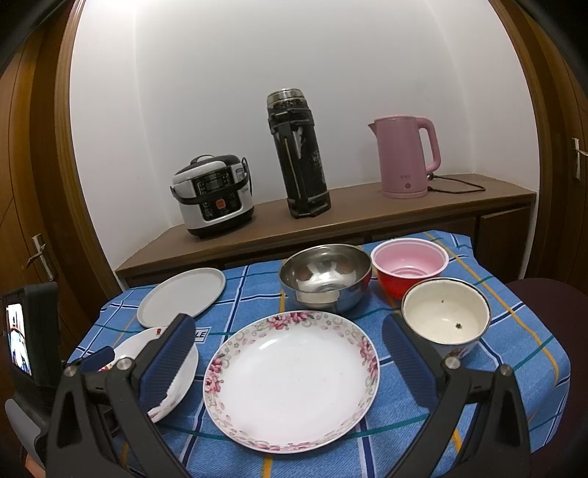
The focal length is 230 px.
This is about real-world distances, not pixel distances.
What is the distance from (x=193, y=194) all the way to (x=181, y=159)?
402mm

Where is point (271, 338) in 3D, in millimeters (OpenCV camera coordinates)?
(-20, 107, 263)

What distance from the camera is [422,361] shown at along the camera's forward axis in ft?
0.21

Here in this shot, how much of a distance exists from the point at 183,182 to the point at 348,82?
2.256 feet

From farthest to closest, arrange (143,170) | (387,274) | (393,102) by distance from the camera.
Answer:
(143,170) > (393,102) > (387,274)

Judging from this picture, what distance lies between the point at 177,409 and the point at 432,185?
2.756ft

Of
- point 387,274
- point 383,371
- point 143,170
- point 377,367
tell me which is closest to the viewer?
point 377,367

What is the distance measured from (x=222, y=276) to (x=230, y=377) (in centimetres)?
25.1

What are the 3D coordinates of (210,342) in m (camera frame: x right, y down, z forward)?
(-0.109, 0.128, 0.287)

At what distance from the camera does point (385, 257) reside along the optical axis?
32.8 cm

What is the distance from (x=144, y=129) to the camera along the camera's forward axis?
71.6 cm

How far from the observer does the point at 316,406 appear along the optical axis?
0.564 ft

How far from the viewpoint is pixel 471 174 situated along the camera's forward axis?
0.72 metres

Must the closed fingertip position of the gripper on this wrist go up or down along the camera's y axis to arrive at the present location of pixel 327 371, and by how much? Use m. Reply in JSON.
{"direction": "down", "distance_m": 0.088}

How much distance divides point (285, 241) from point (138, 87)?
973mm

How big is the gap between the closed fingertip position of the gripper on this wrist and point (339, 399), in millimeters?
120

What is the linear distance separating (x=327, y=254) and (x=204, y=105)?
2.526 ft

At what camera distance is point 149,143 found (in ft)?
2.46

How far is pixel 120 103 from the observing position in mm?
543

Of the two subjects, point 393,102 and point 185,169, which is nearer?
point 185,169

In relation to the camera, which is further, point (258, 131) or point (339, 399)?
point (258, 131)

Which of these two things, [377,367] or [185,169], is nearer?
[377,367]

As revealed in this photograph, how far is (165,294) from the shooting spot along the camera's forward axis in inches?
17.15

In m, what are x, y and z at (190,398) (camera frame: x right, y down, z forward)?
(-0.109, 0.167, 0.199)

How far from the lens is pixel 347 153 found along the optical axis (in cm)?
77.0

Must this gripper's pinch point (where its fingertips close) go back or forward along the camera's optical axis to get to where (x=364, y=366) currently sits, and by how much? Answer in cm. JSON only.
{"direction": "forward", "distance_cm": 6.2}

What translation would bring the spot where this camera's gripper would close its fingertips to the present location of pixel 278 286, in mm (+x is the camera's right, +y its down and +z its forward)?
(-15, 23, 252)
